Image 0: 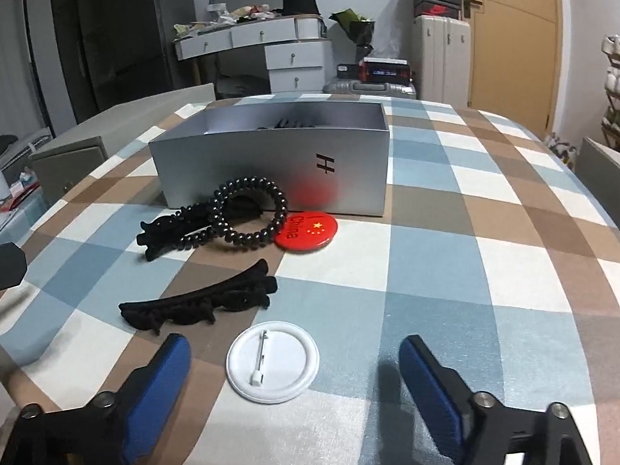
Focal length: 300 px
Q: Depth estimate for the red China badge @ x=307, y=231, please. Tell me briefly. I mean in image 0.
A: 0.189 m or so.
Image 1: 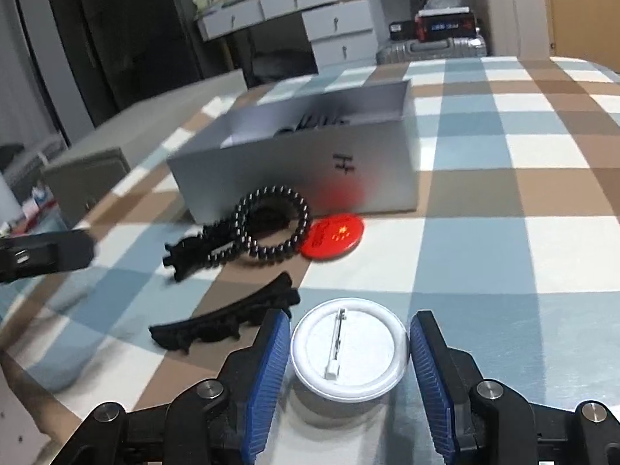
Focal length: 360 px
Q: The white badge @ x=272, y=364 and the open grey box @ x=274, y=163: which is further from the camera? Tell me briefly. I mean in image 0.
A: The open grey box is farther.
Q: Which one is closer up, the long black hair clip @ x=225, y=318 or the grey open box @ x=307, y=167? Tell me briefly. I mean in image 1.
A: The long black hair clip.
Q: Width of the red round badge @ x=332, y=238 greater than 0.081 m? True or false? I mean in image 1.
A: false
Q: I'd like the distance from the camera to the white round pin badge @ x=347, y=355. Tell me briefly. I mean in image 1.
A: The camera is 0.119 m from the white round pin badge @ x=347, y=355.
